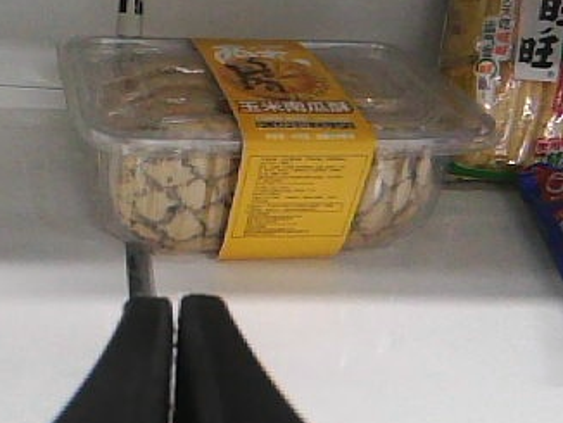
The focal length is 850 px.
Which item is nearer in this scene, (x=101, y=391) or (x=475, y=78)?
(x=101, y=391)

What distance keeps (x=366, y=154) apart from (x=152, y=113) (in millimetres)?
119

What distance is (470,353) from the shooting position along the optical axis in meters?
0.466

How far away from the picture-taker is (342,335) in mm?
460

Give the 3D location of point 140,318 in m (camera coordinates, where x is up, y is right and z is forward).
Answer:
(-0.013, -0.017, 0.107)

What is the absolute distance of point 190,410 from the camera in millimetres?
93

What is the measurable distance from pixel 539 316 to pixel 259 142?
18.9cm

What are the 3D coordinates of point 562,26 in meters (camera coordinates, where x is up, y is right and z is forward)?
(0.131, 0.196, 0.625)

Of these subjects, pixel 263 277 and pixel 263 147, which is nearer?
pixel 263 147

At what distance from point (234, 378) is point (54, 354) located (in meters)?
0.338

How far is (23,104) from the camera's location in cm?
64.2

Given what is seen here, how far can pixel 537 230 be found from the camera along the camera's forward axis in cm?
59.3

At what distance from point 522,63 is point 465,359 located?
0.255 meters

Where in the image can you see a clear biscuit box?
(265, 145)

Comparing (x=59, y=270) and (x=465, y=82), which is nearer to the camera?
(x=59, y=270)

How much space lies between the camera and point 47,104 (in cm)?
64.7

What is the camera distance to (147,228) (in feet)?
1.575

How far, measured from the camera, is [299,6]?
655 mm
